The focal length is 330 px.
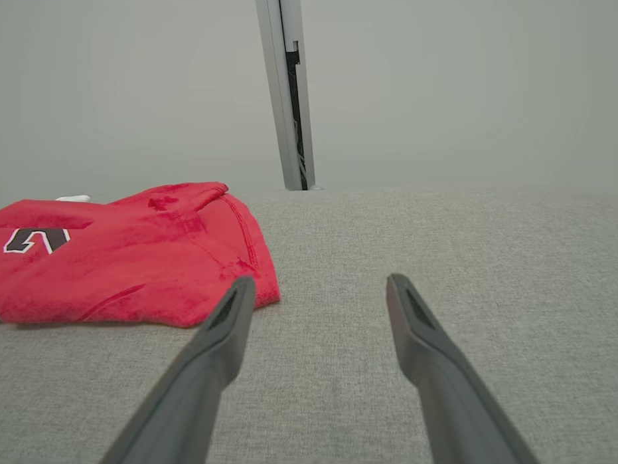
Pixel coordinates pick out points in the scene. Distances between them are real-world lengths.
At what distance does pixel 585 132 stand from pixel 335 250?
0.603m

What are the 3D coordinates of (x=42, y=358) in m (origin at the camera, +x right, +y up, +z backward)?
(-0.165, -0.078, -0.197)

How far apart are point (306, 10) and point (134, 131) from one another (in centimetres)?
38.8

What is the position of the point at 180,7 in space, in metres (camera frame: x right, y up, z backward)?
(-0.208, 0.362, -0.551)

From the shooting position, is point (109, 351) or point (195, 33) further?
point (195, 33)

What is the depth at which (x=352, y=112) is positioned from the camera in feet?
2.029

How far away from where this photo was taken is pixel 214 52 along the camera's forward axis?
58.1 centimetres

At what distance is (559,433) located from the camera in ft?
0.459

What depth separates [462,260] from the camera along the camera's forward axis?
0.248m

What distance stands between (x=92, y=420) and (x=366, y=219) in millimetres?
252

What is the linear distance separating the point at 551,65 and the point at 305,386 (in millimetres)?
653

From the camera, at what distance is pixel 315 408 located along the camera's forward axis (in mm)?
158

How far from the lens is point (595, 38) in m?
0.511

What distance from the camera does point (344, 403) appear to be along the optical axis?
0.520 feet

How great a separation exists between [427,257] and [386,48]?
0.447 metres

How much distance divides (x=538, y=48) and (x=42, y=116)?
2.970 ft

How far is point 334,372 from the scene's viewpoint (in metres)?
0.174

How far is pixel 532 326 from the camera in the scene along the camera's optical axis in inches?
7.51

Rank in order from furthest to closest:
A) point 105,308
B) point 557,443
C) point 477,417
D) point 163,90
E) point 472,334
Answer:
point 163,90
point 105,308
point 472,334
point 557,443
point 477,417

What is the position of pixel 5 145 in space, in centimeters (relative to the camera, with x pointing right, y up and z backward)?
(-63.3, 18.0, -69.0)

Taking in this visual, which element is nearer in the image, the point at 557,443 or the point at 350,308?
the point at 557,443

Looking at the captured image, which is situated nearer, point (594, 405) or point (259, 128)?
point (594, 405)

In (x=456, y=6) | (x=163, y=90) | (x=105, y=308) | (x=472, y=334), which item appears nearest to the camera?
(x=472, y=334)
